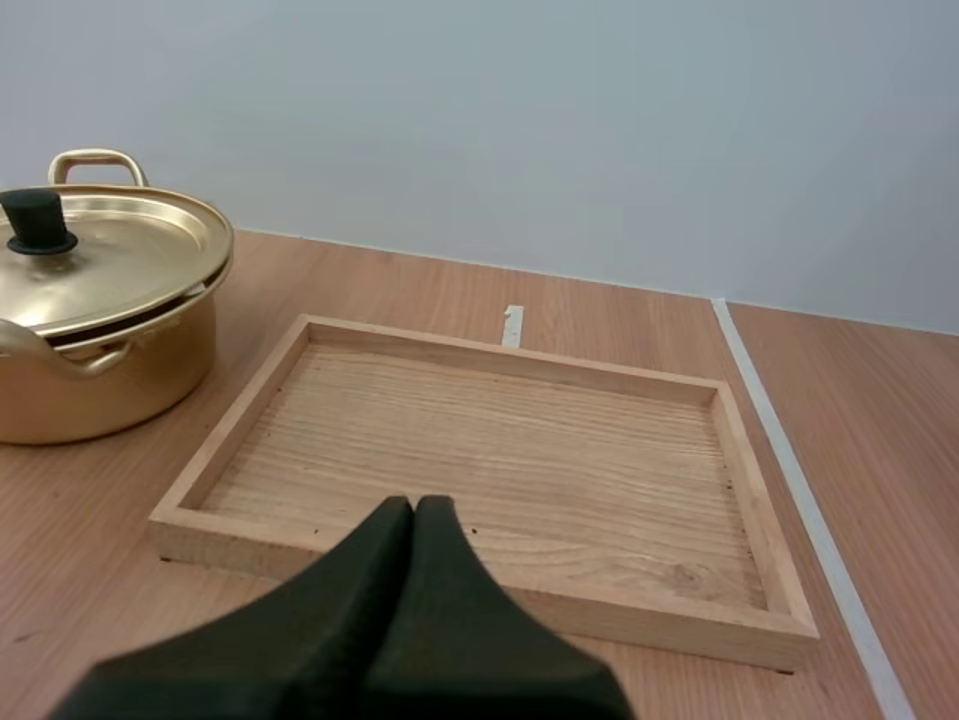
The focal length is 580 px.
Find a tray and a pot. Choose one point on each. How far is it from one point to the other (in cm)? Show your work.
Tray: at (495, 444), depth ≈ 30.2 cm
Pot: at (90, 368), depth ≈ 24.6 cm
Difference in the image plane ≈ 17.8 cm
Depth difference = 30.2 − 24.6 = 5.6 cm
Straight-line distance = √(difference in the image plane² + depth difference²) = √(17.8² + 5.6²) = 18.7 cm
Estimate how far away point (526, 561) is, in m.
0.247
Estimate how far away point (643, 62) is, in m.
0.382
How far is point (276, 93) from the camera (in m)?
0.421
